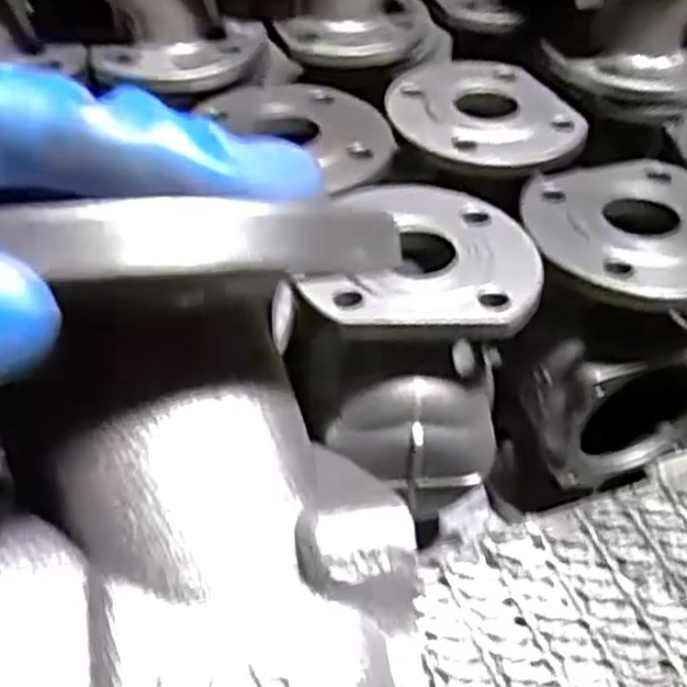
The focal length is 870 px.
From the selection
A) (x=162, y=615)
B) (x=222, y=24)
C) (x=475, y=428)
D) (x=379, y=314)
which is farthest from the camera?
(x=222, y=24)

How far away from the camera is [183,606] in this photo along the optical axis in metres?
0.209

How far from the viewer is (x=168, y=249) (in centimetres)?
18.2

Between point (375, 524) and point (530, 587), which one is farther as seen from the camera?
point (530, 587)

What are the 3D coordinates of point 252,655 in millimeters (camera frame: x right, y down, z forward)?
(-22, 75, 208)

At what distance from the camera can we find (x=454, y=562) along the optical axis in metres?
0.473

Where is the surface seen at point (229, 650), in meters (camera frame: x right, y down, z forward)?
(-0.027, 0.074, 0.208)

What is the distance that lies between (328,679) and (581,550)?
0.306 meters

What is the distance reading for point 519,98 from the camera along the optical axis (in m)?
0.680

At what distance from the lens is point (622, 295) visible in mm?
521

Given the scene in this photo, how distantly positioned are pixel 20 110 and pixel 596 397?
1.585 ft

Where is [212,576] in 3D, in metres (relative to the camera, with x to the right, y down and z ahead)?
(-0.032, 0.057, 0.213)

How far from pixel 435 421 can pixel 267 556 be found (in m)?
0.352

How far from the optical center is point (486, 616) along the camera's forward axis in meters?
0.454

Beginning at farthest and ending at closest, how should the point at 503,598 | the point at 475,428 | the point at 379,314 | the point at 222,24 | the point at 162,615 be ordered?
the point at 222,24 → the point at 475,428 → the point at 379,314 → the point at 503,598 → the point at 162,615

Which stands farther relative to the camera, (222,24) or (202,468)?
(222,24)

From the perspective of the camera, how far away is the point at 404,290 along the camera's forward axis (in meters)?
0.520

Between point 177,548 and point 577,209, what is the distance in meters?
0.448

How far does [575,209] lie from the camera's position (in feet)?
1.932

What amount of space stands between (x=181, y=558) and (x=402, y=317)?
12.27 inches

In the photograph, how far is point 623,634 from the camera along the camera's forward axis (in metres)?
0.449

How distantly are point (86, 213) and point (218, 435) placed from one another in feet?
0.228

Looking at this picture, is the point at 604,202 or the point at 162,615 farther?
the point at 604,202
